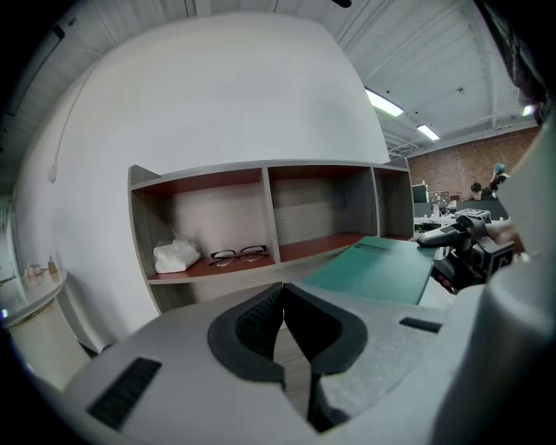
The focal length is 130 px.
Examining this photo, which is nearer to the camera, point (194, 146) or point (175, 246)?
point (175, 246)

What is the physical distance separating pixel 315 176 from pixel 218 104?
405mm

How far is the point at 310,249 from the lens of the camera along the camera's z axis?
333 mm

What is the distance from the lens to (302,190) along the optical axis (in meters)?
0.408

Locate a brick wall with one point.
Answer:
(495,156)

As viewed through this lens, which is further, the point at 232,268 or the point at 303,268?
the point at 303,268

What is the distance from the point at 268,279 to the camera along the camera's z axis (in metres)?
0.400

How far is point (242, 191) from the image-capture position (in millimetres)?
365

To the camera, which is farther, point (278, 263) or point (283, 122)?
point (283, 122)

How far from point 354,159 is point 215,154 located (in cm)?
49.5

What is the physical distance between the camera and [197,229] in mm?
340

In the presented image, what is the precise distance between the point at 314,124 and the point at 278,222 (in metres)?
0.375

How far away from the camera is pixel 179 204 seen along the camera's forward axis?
1.059 ft

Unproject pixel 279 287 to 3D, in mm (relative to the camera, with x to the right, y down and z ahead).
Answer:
(0, 54, 99)

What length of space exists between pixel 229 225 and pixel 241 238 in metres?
0.051

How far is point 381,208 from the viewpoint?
49.4 cm

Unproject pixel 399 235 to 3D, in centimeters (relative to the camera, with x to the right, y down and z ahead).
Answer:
(51.6, 6.1, 44.7)

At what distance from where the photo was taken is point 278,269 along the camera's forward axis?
0.408 metres
